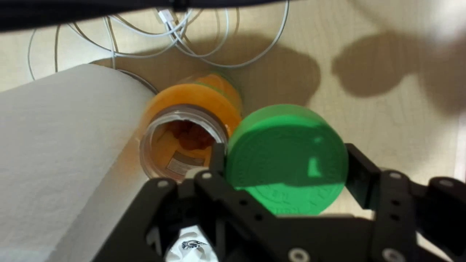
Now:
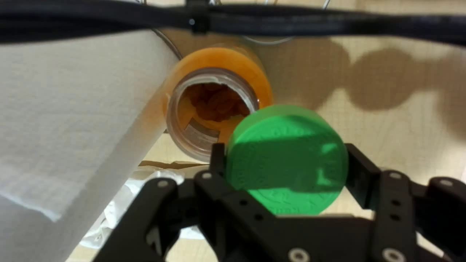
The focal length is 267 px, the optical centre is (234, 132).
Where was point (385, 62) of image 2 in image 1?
[353, 62]
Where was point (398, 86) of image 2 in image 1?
[371, 82]
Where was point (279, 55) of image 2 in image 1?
[250, 75]
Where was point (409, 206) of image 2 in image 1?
on the gripper
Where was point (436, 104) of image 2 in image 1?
[412, 92]
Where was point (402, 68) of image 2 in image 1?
[371, 65]
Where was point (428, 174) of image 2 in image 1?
[422, 161]
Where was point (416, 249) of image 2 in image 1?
on the gripper
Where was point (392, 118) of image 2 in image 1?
[373, 113]
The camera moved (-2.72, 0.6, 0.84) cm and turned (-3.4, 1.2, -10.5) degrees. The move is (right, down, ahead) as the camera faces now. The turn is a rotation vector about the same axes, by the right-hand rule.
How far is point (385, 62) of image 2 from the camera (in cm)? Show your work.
Same point in image 1: (353, 62)
Lens distortion: small
Without the rotation = (353, 62) rotated by (3.4, -1.2, 10.5) degrees = (360, 68)
Parallax in x = 360 − 385 = -25 px
Pixels from centre = 360 − 234 = 126 px
Depth = (focal length × move right − pixels from centre × move ahead) ÷ parallax = (267 × (-2.72) − 126 × 0.84) ÷ (-25) = (-726.24 − 105.84) ÷ (-25) = -832.08 ÷ (-25) = 33.3 cm
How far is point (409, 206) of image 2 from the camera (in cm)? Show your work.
Same point in image 1: it moves with the camera, so can't triangulate
Estimated depth ≈ 9.3 cm
